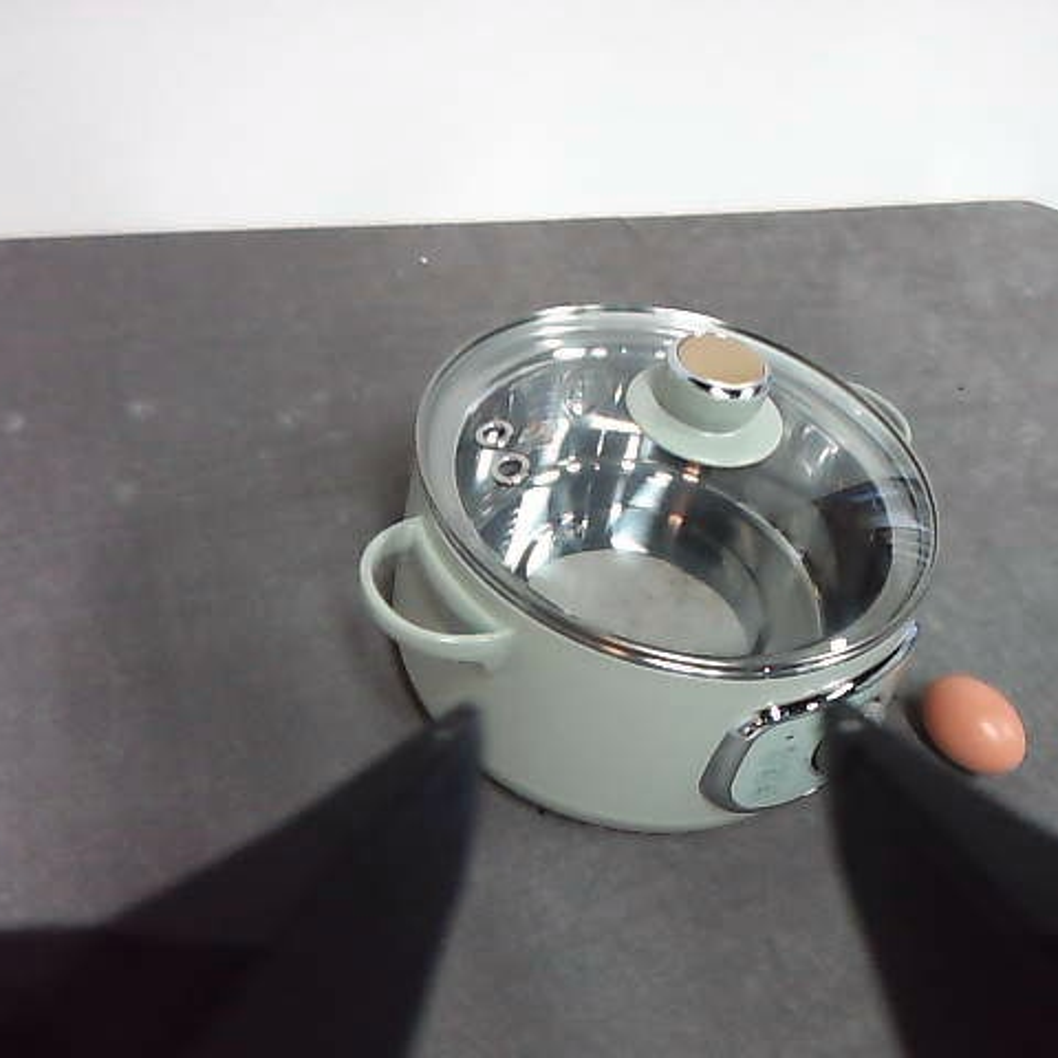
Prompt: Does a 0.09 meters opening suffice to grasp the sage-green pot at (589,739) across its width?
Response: No.

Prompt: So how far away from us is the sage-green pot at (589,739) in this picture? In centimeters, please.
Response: Looks like 39.5 centimeters.

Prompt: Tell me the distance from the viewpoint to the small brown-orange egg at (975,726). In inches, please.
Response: About 20.2 inches.

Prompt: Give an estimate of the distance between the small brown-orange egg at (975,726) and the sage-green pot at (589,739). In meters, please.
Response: Somewhere around 0.225 meters.

